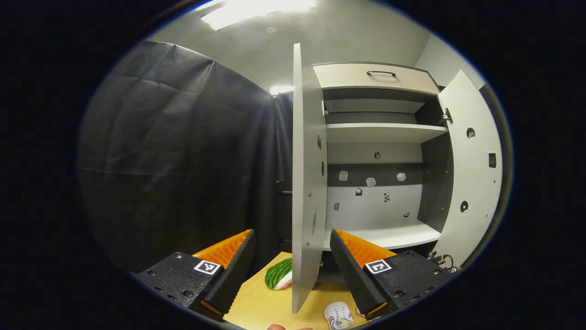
Question: Where along the depth axis is the point at (201, 160), counting from the camera? Give it in inches. Answer in JSON.
Answer: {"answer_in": 21.4}

Question: Quick one: depth of the watermelon-slice toy at pixel (279, 277)? Give it in inches. Answer in JSON.
Answer: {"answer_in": 19.7}

Question: In this image, is the shelves at pixel (380, 133) over 7 inches away from the camera? Answer in JSON.
Answer: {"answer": true}

Question: How far is it from the watermelon-slice toy at pixel (279, 277) over to the shelves at pixel (380, 133)? Give it in inches. Answer in JSON.
Answer: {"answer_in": 31.4}

Question: In this picture, how far from the camera is the point at (382, 184)? Give it in inches. Answer in JSON.
Answer: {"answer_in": 22.3}

Question: Does the gap between the lens and the point at (177, 145) exceed 10 inches? Answer in JSON.
Answer: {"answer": true}

Question: Tell me the distance from the viewpoint to the point at (306, 185). Give it in inches. Answer in JSON.
Answer: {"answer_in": 8.2}

Question: For my depth test, please say which of the point at (198, 234) and the point at (261, 90) is the farther object. Answer in JSON.
Answer: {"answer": "point at (261, 90)"}

